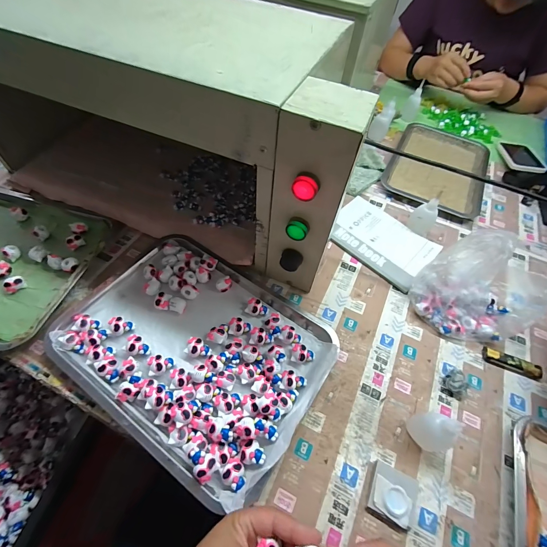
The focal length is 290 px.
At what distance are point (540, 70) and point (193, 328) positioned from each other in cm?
112.4

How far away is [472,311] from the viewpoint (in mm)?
457

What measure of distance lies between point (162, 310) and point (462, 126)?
86.8cm

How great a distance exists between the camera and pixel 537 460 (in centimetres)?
36.1

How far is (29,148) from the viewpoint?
0.578 metres

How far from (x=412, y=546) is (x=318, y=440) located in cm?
13.8

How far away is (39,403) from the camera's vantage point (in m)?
0.551

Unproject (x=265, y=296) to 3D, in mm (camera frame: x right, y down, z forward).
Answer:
(-13, 38, 474)

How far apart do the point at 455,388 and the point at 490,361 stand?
8.8cm

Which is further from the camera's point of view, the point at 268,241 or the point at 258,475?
the point at 268,241

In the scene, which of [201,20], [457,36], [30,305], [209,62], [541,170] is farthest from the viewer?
[457,36]

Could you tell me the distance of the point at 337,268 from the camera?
519 millimetres

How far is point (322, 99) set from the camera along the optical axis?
0.284 m

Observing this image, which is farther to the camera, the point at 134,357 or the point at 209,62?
the point at 134,357

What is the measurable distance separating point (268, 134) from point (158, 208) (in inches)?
12.82

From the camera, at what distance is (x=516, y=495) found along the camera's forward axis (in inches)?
13.11

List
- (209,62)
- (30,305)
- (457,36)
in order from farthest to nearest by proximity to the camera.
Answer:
(457,36)
(30,305)
(209,62)

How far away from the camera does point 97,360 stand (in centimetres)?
38.1

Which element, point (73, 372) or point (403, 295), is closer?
point (73, 372)

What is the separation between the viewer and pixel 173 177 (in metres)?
0.598

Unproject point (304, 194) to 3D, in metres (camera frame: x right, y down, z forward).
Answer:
(0.034, -0.086, 0.316)

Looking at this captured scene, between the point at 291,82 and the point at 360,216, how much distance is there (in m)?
0.336

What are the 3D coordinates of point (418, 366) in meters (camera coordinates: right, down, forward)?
(0.215, 0.139, 0.432)
